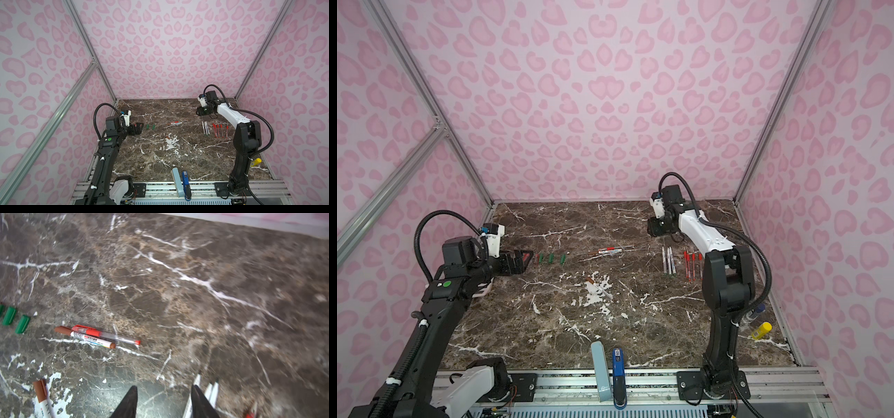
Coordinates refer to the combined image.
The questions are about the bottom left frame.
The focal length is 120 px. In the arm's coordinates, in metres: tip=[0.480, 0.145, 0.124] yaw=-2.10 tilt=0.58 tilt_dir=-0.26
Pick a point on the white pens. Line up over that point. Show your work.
White pens: pixel (214, 394)
Where the gripper would land: (173, 351)
Gap right in the image ≈ 0.065 m
Gap up in the image ≈ -0.059 m
Image right, in the arm's axes = (cos(yaw), sin(yaw)) = (cos(-2.10), sin(-2.10)) = (-0.505, -0.863)
Image up, in the arm's axes = (-sin(yaw), cos(yaw)) = (0.863, -0.505)
Move = gap right × image right + gap up × image up = 0.065 × (-0.505, -0.863) + (-0.059) × (0.863, -0.505) = (-0.084, -0.026) m
New position = tip + move = (0.480, 0.145) + (-0.084, -0.026) = (0.396, 0.119) m
Distance to move = √((-0.084)² + (-0.026)²) = 0.088 m
Lined up before moving (within 0.02 m)? 0.088 ≥ 0.02, so no
